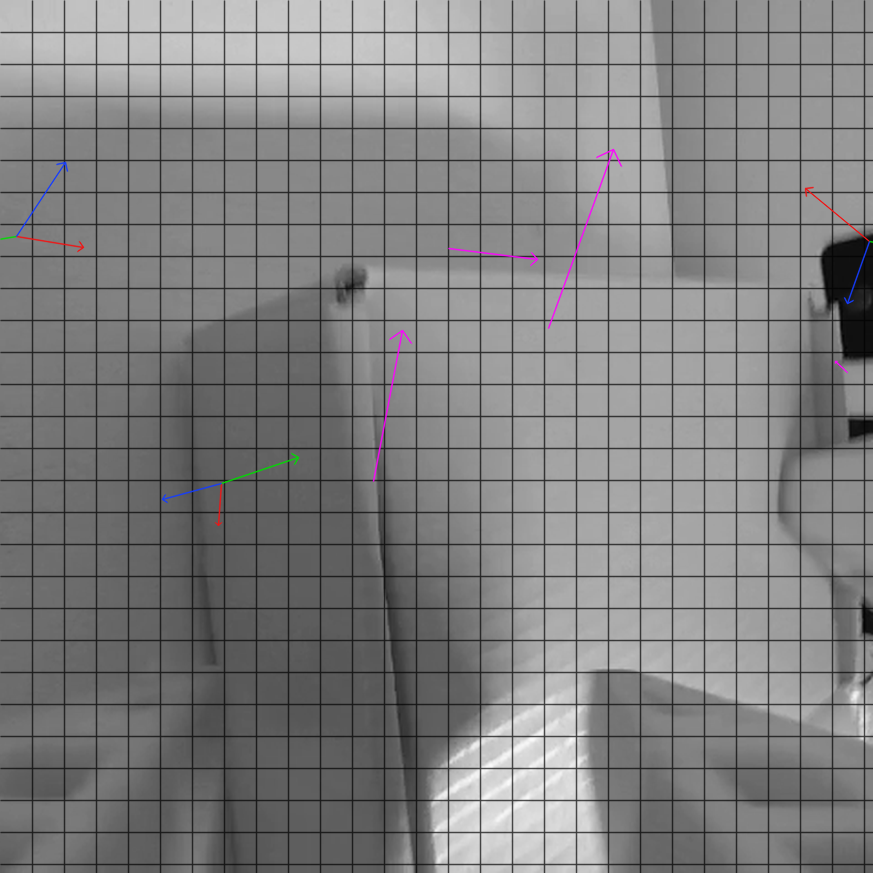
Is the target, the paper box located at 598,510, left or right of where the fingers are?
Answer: Right
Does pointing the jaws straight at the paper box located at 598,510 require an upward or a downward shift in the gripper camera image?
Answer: Up
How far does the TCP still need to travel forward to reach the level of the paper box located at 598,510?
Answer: 26mm
